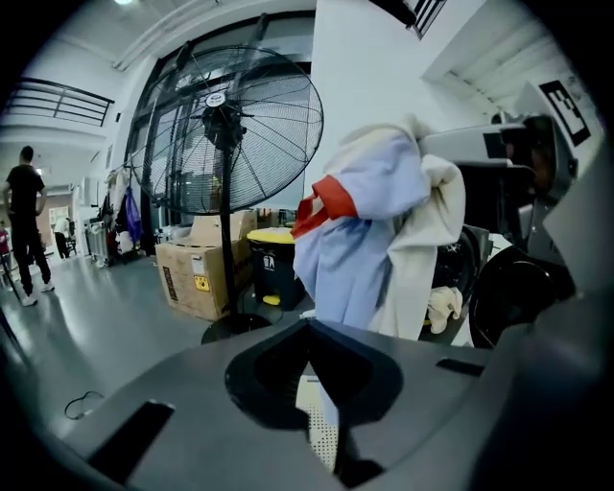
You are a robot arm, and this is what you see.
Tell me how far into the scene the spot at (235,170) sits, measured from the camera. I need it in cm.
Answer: 49.5 centimetres
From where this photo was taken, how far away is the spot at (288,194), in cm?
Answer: 145.4 centimetres
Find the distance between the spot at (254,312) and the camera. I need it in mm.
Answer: 948 millimetres
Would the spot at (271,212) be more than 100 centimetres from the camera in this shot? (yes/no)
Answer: Yes
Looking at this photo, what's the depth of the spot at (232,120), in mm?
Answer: 399 millimetres
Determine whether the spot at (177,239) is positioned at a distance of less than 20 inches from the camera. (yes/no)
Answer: No
